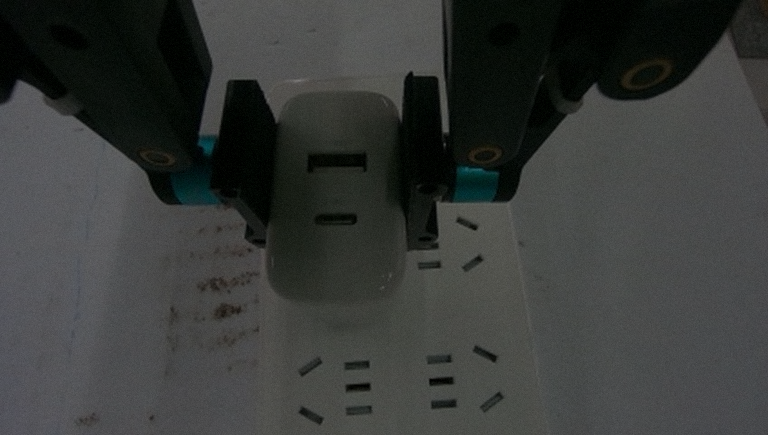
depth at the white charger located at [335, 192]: 9.2 cm
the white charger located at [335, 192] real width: 3.0 cm
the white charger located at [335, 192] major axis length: 5.2 cm
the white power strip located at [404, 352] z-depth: 12.1 cm
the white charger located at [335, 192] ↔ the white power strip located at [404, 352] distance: 5.8 cm
